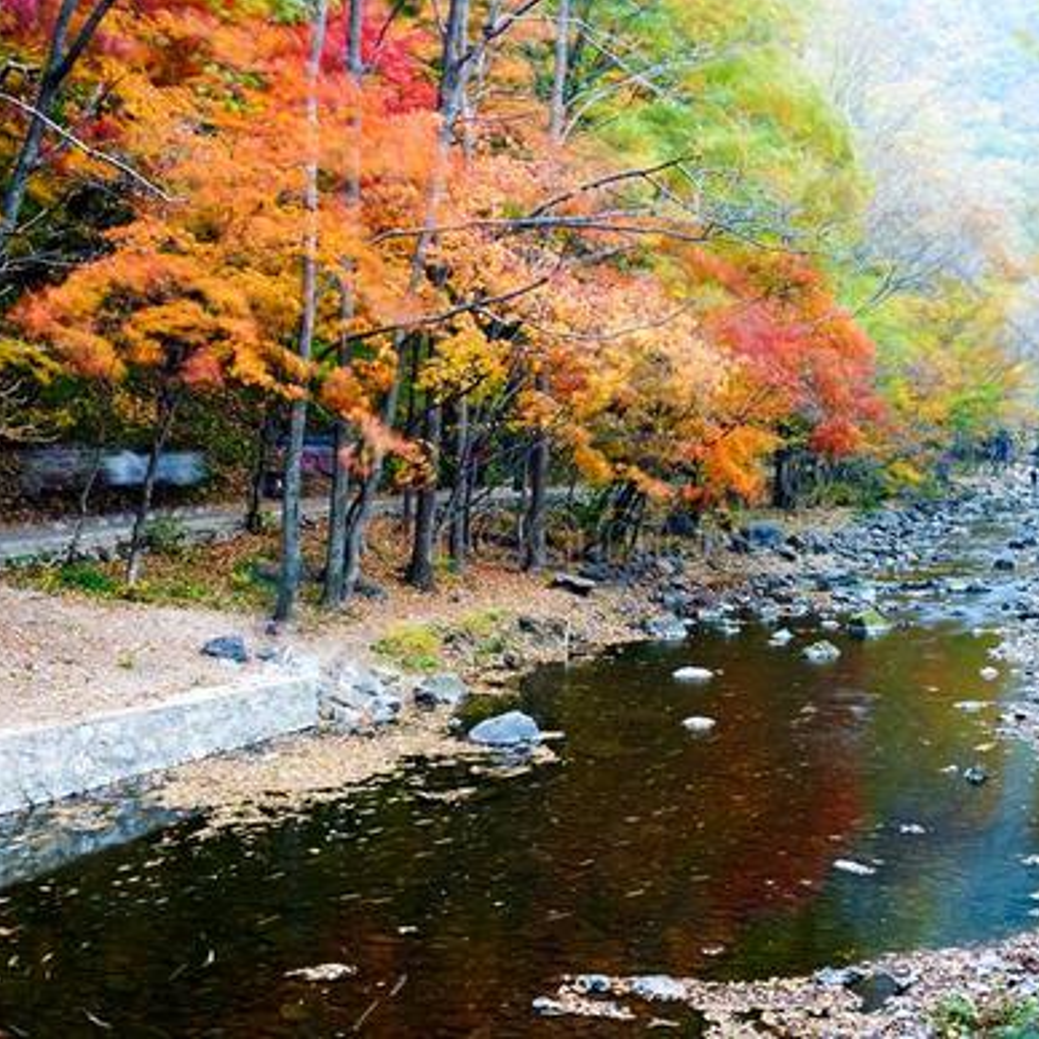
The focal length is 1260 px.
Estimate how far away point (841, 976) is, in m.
8.266
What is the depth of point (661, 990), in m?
8.047
